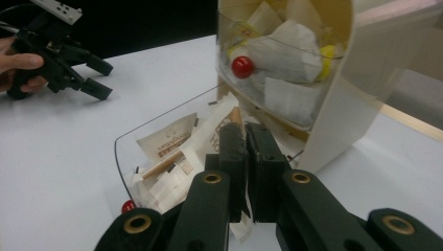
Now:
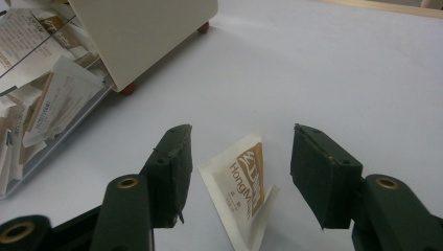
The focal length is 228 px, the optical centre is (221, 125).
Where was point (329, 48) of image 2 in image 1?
out of view
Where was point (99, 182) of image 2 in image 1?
out of view
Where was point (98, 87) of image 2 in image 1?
hidden
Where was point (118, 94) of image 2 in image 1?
hidden
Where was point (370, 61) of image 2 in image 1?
out of view
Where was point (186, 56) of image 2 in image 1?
[328, 170]
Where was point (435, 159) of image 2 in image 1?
out of view
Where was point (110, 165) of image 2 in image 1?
out of view
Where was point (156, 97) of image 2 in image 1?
hidden
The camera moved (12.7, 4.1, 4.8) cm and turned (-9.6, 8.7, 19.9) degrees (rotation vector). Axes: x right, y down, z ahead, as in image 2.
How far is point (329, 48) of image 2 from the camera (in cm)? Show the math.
Same point in image 1: out of view, so can't triangulate
Depth ≈ 23.6 cm
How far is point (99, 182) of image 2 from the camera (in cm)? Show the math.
Same point in image 1: out of view, so can't triangulate
Depth ≈ 15.9 cm
